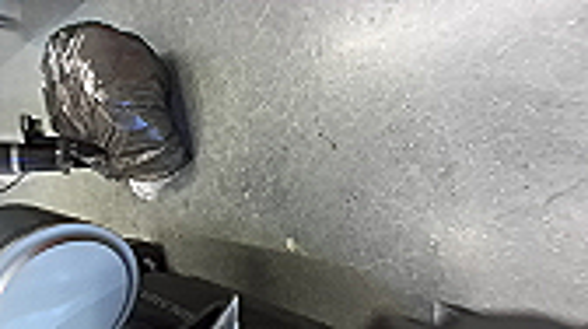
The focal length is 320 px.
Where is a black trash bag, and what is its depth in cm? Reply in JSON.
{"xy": [106, 78], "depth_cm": 53.3}
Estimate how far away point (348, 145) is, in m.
0.427
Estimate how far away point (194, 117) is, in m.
0.604
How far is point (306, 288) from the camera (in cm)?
48.8
